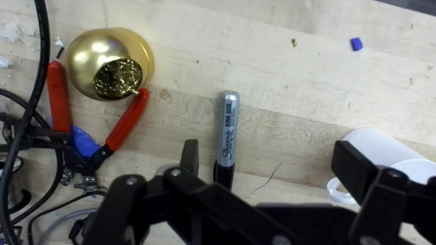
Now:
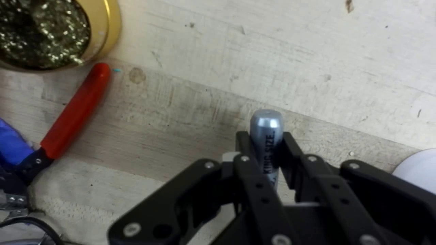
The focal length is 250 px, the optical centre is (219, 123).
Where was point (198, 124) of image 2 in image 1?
[205, 122]
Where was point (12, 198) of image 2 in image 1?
[87, 179]
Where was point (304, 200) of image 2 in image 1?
on the gripper
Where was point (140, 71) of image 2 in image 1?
[166, 91]
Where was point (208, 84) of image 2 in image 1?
[210, 96]
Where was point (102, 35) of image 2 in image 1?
[146, 75]
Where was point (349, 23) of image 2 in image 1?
[295, 53]
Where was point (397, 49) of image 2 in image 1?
[328, 66]
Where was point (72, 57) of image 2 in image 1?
[133, 90]
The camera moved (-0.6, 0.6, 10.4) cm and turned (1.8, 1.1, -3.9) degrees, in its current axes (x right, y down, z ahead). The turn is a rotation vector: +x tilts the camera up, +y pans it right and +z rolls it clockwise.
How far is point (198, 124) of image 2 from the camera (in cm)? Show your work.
Match in image 1: (205, 122)
Lens distortion: small
Corrected for the turn = (205, 122) rotated by (-1.8, -1.1, 3.9) degrees = (200, 129)
Shift in y = 129 − 124 = 5 px, too small to triangulate
Depth by eye ≈ 19.7 cm
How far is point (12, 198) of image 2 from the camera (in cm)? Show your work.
Match in image 1: (87, 179)
Lens distortion: small
Corrected for the turn = (87, 179) rotated by (-1.8, -1.1, 3.9) degrees = (76, 178)
Shift in x = 76 − 12 = 64 px
Pixels from centre = 76 − 219 = -143 px
Depth = (focal length × move right − pixels from centre × move ahead) / shift = (250 × (-0.6) − (-143) × 10.4) / 64 = (-150 − (-1487.2)) / 64 = 1337.2 / 64 = 20.9 cm
